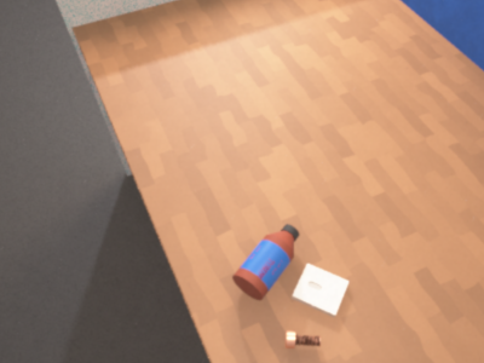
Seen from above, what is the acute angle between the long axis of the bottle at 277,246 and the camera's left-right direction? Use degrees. 53 degrees
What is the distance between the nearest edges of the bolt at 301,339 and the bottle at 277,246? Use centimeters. 5.9 cm
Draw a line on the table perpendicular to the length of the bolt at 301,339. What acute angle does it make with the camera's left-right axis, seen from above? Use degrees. 84 degrees
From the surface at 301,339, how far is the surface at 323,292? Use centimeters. 8.7 cm
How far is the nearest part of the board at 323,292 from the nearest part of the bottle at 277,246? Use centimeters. 2.5 cm
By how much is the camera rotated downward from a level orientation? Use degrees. 53 degrees
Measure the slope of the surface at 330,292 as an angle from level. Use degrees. 0 degrees
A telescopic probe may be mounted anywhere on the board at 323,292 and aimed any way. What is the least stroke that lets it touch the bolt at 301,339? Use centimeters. 4.1 cm
